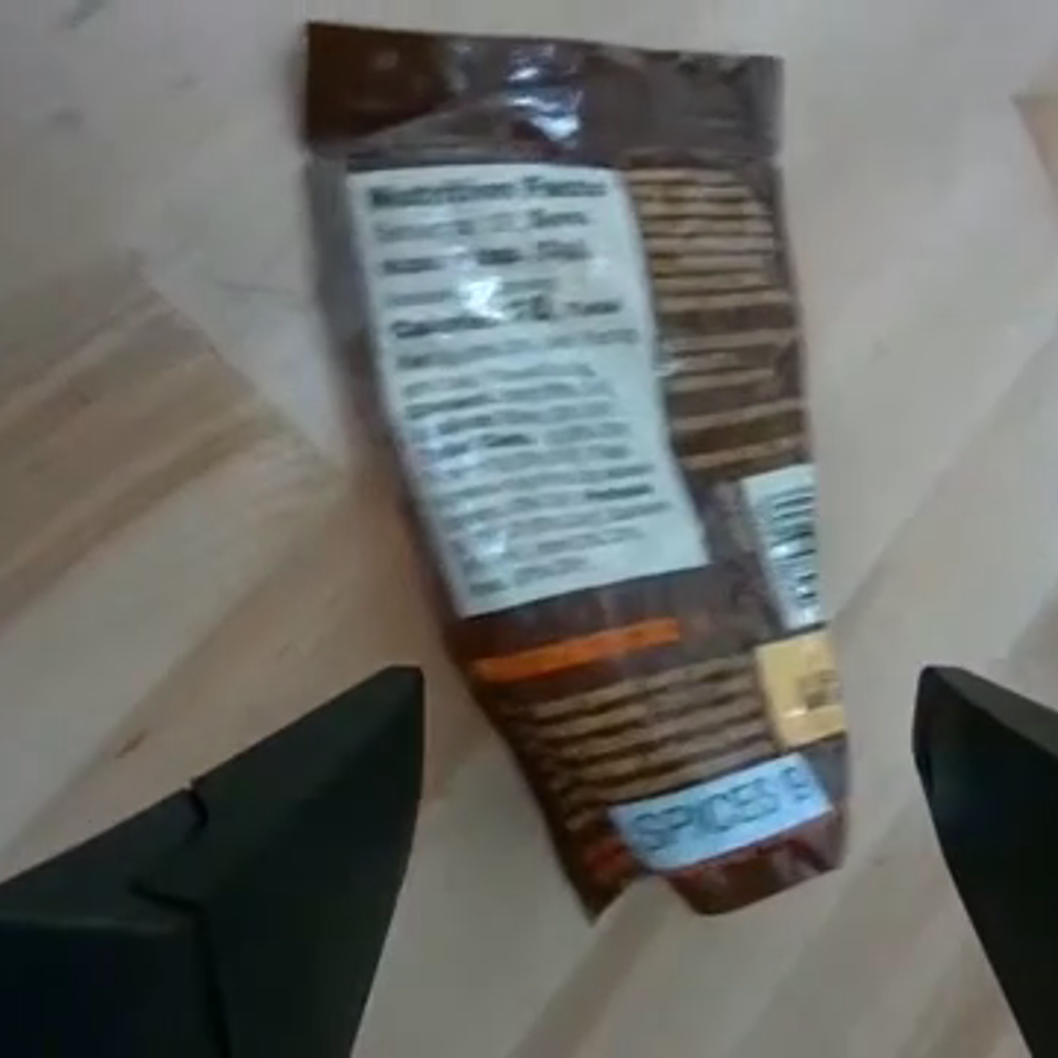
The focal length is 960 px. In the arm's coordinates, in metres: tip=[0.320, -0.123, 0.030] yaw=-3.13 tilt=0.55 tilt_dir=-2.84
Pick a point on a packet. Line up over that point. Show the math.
Packet: pixel (586, 468)
Going straight down, the gripper lands at: (591, 655)
Offset right in the image ≈ 0.006 m
Offset up in the image ≈ 0.023 m
Image right, in the arm's axes = (cos(yaw), sin(yaw)) = (cos(-3.13), sin(-3.13)) = (-1.000, -0.012)
Image up, in the arm's axes = (-sin(yaw), cos(yaw)) = (0.012, -1.000)
Move = offset right × image right + offset up × image up = 0.006 × (-1.000, -0.012) + 0.023 × (0.012, -1.000) = (-0.006, -0.023) m
Goal = tip + move = (0.320, -0.123) + (-0.006, -0.023) = (0.314, -0.146) m
Distance to move = √((-0.006)² + (-0.023)²) = 0.024 m
Lined up before moving (within 0.02 m)? 0.024 ≥ 0.02, so no
